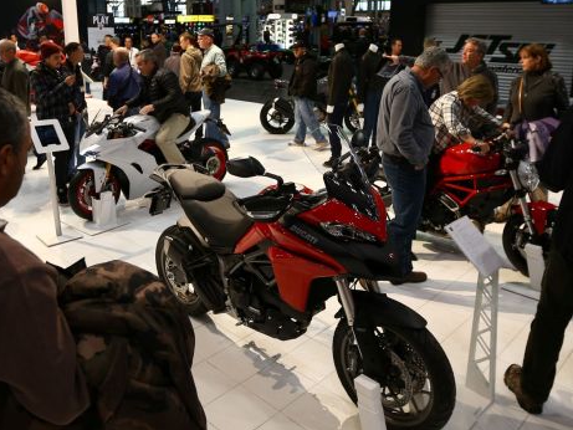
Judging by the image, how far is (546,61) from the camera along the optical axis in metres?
4.36

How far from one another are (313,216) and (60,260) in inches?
104

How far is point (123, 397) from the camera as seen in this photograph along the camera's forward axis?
1091mm

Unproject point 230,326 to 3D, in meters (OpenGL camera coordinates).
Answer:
(-0.34, -0.66, -3.29)

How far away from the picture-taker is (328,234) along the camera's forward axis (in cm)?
230

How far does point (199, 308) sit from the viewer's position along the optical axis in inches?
130

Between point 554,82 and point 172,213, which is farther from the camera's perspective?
point 172,213

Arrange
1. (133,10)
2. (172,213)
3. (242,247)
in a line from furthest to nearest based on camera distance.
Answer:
(133,10)
(172,213)
(242,247)

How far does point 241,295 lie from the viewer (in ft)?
8.92

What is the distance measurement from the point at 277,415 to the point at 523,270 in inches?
87.8

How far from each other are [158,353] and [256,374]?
1.84 metres

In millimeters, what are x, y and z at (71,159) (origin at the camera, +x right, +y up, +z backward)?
(-2307, 597, -5663)

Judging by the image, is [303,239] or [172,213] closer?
[303,239]

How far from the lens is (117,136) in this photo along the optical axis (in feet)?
15.5

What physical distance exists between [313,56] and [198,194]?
4.31 meters

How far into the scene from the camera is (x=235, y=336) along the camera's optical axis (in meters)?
3.19

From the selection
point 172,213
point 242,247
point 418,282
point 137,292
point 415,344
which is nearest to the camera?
point 137,292

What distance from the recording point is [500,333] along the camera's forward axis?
326 cm

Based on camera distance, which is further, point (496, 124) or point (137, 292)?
point (496, 124)

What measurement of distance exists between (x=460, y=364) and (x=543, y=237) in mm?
1145

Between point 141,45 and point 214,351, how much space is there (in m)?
15.4

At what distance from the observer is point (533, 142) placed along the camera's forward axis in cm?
411

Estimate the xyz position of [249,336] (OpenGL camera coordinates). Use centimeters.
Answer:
(-22, -69, -318)
